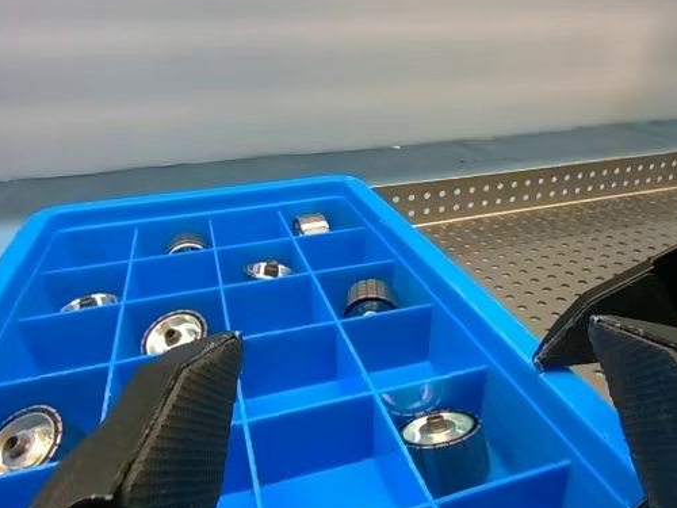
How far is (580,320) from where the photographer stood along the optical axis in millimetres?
181

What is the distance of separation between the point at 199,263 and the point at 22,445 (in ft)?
0.486

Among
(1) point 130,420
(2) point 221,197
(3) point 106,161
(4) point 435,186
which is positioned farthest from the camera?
(3) point 106,161

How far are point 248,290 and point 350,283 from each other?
0.057 metres

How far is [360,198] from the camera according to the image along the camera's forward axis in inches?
14.14

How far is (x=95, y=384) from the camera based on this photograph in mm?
228

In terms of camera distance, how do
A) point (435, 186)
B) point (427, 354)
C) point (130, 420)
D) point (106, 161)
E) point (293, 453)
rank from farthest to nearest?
point (106, 161), point (435, 186), point (427, 354), point (293, 453), point (130, 420)

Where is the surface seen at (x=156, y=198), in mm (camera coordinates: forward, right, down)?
(375, -125, -38)

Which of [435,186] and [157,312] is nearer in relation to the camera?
[157,312]

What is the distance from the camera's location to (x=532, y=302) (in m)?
0.350

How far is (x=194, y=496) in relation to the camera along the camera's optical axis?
7.8 cm

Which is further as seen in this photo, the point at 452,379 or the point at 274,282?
the point at 274,282

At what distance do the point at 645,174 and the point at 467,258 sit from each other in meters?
0.275

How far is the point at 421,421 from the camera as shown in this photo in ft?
0.677

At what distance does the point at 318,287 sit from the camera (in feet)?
0.938

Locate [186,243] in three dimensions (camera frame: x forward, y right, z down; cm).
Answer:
(34.6, -9.7, -0.7)

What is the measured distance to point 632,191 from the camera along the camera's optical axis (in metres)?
0.549

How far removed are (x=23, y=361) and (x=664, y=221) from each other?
0.507 meters

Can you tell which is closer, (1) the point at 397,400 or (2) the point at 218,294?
(1) the point at 397,400

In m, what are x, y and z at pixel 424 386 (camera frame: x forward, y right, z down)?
(0.213, 0.035, 0.054)

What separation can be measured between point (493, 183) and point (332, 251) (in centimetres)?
22.5

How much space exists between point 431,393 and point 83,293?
21.3 centimetres

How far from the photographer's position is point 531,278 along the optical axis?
38.2 cm
